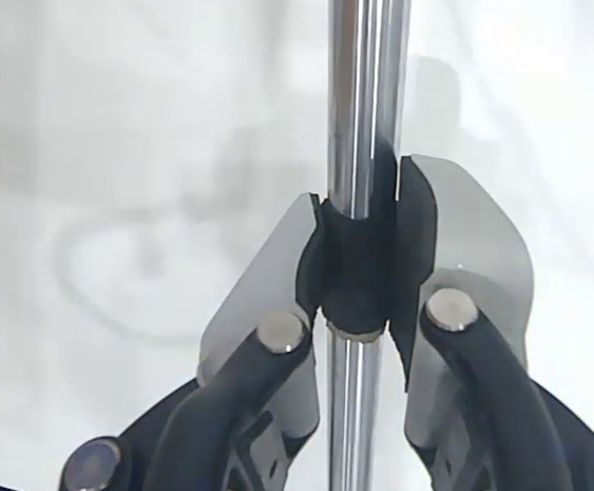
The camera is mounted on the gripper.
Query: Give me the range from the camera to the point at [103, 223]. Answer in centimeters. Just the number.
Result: 21
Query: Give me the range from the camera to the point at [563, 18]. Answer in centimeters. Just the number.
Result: 13
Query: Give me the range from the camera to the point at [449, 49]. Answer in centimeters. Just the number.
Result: 14
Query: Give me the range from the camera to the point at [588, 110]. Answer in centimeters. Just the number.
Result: 14
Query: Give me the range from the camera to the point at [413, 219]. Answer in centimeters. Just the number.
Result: 10
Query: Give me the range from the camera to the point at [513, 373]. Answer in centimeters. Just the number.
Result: 7
